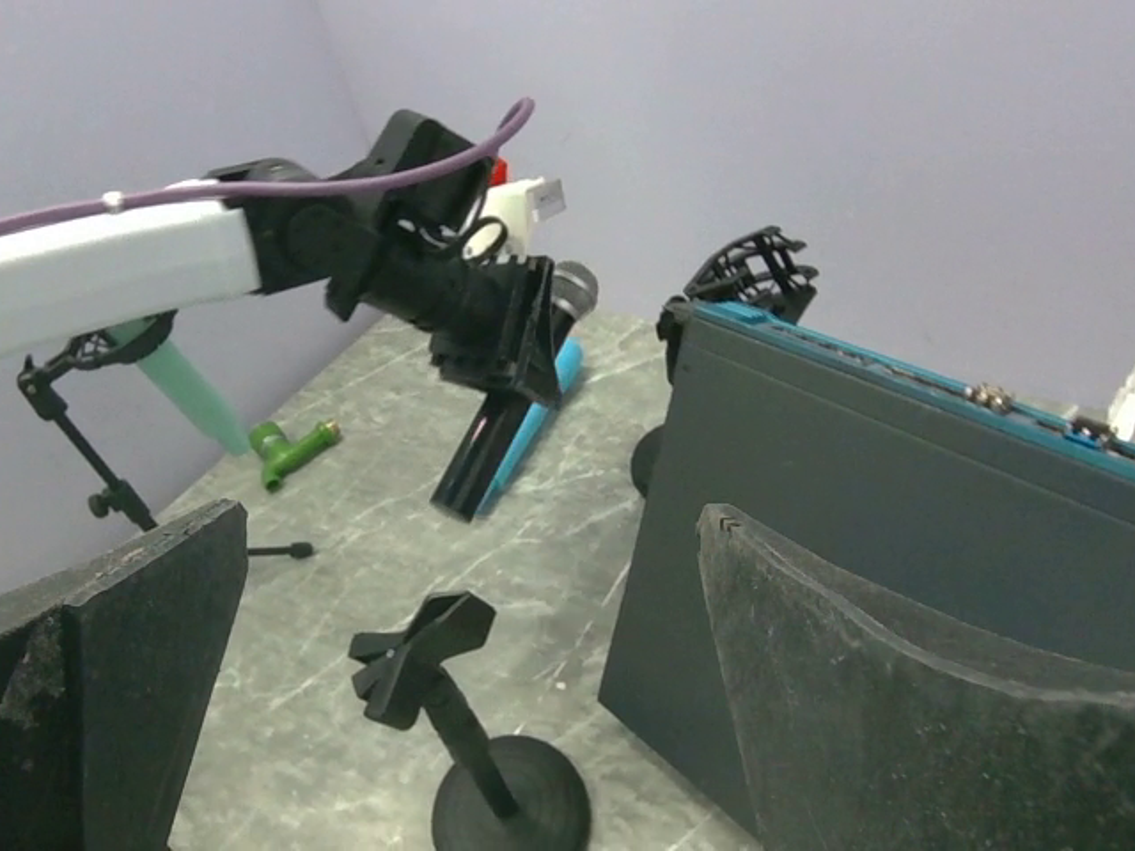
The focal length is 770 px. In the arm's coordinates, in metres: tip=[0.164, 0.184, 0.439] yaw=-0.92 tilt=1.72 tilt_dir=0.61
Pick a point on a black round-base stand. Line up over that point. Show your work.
Black round-base stand: pixel (532, 761)
Going straight down, the gripper lands: below the image
Offset right in the image ~ -0.078 m
Offset up in the image ~ 0.152 m
Image right, in the arm's axes = (cos(yaw), sin(yaw)) = (cos(-0.92), sin(-0.92)) = (0.606, -0.796)
Image up, in the arm's axes = (-sin(yaw), cos(yaw)) = (0.796, 0.606)
Move = offset right * image right + offset up * image up = -0.078 * (0.606, -0.796) + 0.152 * (0.796, 0.606) = (0.074, 0.154) m
Goal = tip + move = (0.164, 0.184) + (0.074, 0.154) = (0.238, 0.338) m
Distance to move = sqrt(0.074**2 + 0.154**2) = 0.171 m
Lined up to begin with (within 0.02 m)? 0.171 >= 0.02, so no
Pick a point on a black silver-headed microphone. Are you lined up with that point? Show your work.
Black silver-headed microphone: pixel (460, 491)
Going straight down, the gripper lands: below the image
Offset right in the image ~ -0.099 m
Offset up in the image ~ 0.298 m
Image right, in the arm's axes = (cos(yaw), sin(yaw)) = (cos(-0.92), sin(-0.92)) = (0.606, -0.796)
Image up, in the arm's axes = (-sin(yaw), cos(yaw)) = (0.796, 0.606)
Move = offset right * image right + offset up * image up = -0.099 * (0.606, -0.796) + 0.298 * (0.796, 0.606) = (0.177, 0.259) m
Goal = tip + move = (0.164, 0.184) + (0.177, 0.259) = (0.341, 0.443) m
Distance to move = sqrt(0.177**2 + 0.259**2) = 0.314 m
Lined up (within 0.02 m)? 0.314 >= 0.02, so no
